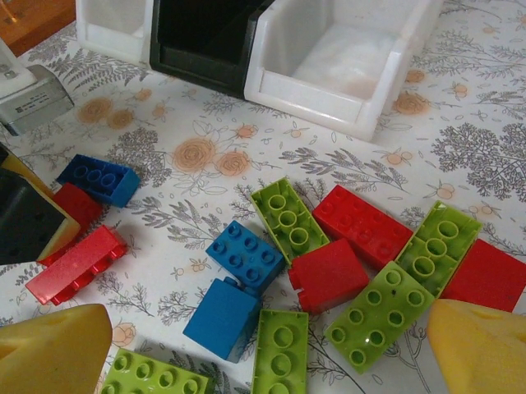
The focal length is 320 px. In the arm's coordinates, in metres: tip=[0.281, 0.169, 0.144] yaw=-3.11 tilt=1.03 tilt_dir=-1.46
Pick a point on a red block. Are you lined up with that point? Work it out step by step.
Red block: pixel (331, 277)
Spot straight below the gripper: (296, 363)
Error right in the picture ≈ 0.025 m
Error up in the picture ≈ 0.044 m
Picture right, in the arm's axes = (cos(yaw), sin(yaw)) = (cos(-3.11), sin(-3.11)) = (-1.000, -0.032)
Picture up, in the arm's axes = (-sin(yaw), cos(yaw)) = (0.032, -1.000)
Move = error right * picture right + error up * picture up = 0.025 * (-1.000, -0.032) + 0.044 * (0.032, -1.000) = (-0.024, -0.045) m
New position = tip + move = (0.281, 0.169) + (-0.024, -0.045) = (0.257, 0.124) m
Distance to move = sqrt((-0.024)^2 + (-0.045)^2) = 0.051 m
Lined up (within 0.02 m)? 0.051 >= 0.02, so no
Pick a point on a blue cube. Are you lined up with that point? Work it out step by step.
Blue cube: pixel (243, 254)
Spot straight below the gripper: (296, 363)
Error right in the picture ≈ -0.032 m
Error up in the picture ≈ 0.068 m
Picture right, in the arm's axes = (cos(yaw), sin(yaw)) = (cos(-3.11), sin(-3.11)) = (-1.000, -0.032)
Picture up, in the arm's axes = (-sin(yaw), cos(yaw)) = (0.032, -1.000)
Move = error right * picture right + error up * picture up = -0.032 * (-1.000, -0.032) + 0.068 * (0.032, -1.000) = (0.034, -0.067) m
New position = tip + move = (0.281, 0.169) + (0.034, -0.067) = (0.315, 0.102) m
Distance to move = sqrt(0.034^2 + (-0.067)^2) = 0.075 m
Lined up (within 0.02 m)? 0.075 >= 0.02, so no
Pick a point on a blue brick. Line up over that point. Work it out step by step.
Blue brick: pixel (110, 184)
Spot straight below the gripper: (296, 363)
Error right in the picture ≈ -0.148 m
Error up in the picture ≈ 0.139 m
Picture right, in the arm's axes = (cos(yaw), sin(yaw)) = (cos(-3.11), sin(-3.11)) = (-1.000, -0.032)
Picture up, in the arm's axes = (-sin(yaw), cos(yaw)) = (0.032, -1.000)
Move = error right * picture right + error up * picture up = -0.148 * (-1.000, -0.032) + 0.139 * (0.032, -1.000) = (0.152, -0.134) m
New position = tip + move = (0.281, 0.169) + (0.152, -0.134) = (0.433, 0.035) m
Distance to move = sqrt(0.152^2 + (-0.134)^2) = 0.203 m
Lined up before moving (within 0.02 m)? 0.203 >= 0.02, so no
